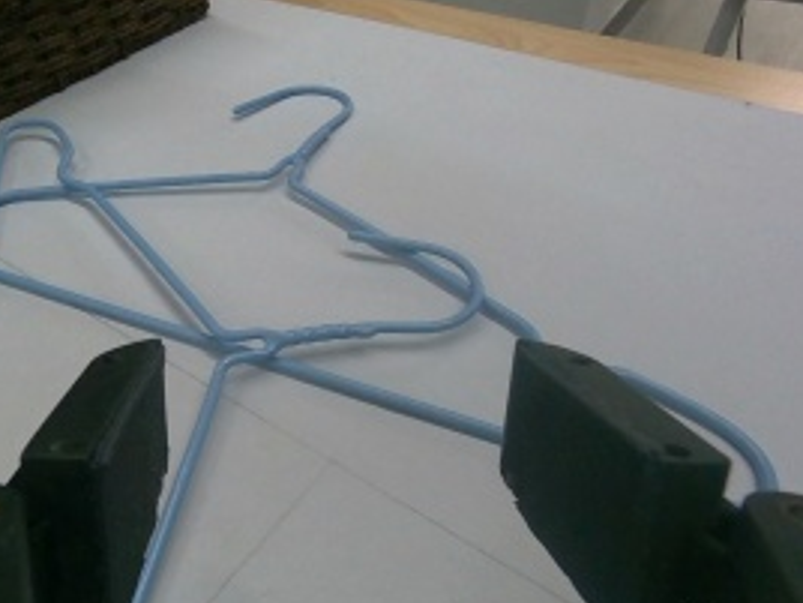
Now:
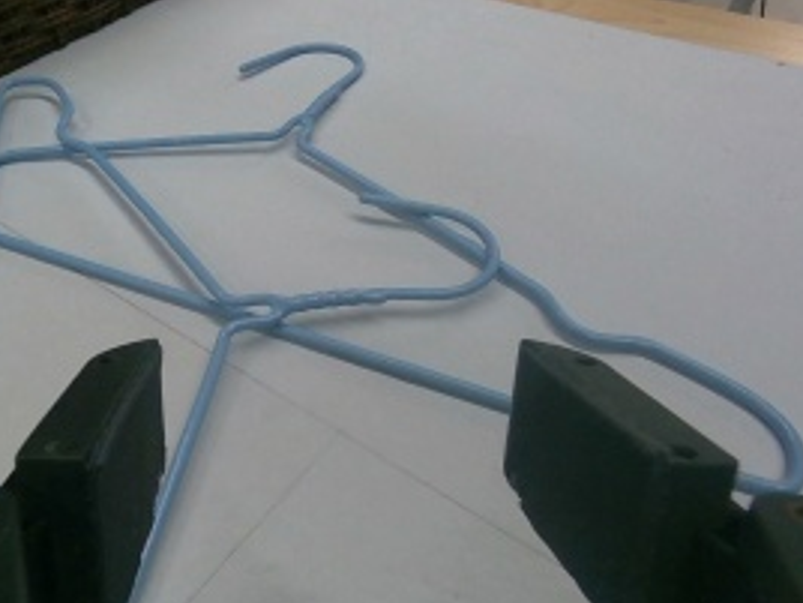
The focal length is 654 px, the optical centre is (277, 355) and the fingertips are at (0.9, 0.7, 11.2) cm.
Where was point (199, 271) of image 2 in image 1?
[195, 306]
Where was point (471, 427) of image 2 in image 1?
[459, 456]
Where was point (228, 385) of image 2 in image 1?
[224, 417]
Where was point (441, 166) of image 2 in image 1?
[428, 204]
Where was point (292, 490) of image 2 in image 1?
[286, 518]
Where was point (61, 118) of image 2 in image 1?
[61, 159]
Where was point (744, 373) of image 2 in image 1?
[715, 401]
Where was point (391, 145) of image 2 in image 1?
[379, 184]
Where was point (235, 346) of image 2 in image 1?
[230, 379]
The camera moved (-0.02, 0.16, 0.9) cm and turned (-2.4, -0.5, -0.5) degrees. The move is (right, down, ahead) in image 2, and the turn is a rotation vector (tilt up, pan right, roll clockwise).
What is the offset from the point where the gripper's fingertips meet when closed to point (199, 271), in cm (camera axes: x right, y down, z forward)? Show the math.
In image 1: (195, 306)
Lens distortion: small
Without the rotation = (195, 306) rotated by (2.4, 0.5, 0.5) degrees = (201, 278)
Shift in y = 278 - 271 = 7 px, too small to triangulate
Estimated depth ≈ 23.5 cm
Right of the camera = (x - centre x) * depth / focal length = (199 - 277) * 23.5 / 654 = -2.8 cm
Down from the camera = (y - centre y) * depth / focal length = (271 - 355) * 23.5 / 654 = -3.0 cm
From the fingertips = (right, down, depth) - fingertips = (-2.8, -3.0, 23.5) - (0.9, 0.7, 11.2) = (-3.7, -3.7, 12.3) cm
Would the fingertips close on that exact spot? no
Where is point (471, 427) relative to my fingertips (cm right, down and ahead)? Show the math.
In image 1: (459, 456)
Lens distortion: small
Without the rotation = (459, 456) rotated by (2.4, 0.5, 0.5) degrees = (463, 430)
Shift in x = 463 - 471 = -8 px, too small to triangulate
Estimated depth ≈ 19.3 cm
Right of the camera = (x - centre x) * depth / focal length = (471 - 277) * 19.3 / 654 = 5.7 cm
Down from the camera = (y - centre y) * depth / focal length = (427 - 355) * 19.3 / 654 = 2.1 cm
From the fingertips = (right, down, depth) - fingertips = (5.7, 2.1, 19.3) - (0.9, 0.7, 11.2) = (4.8, 1.4, 8.1) cm
Would the fingertips close on that exact spot? no
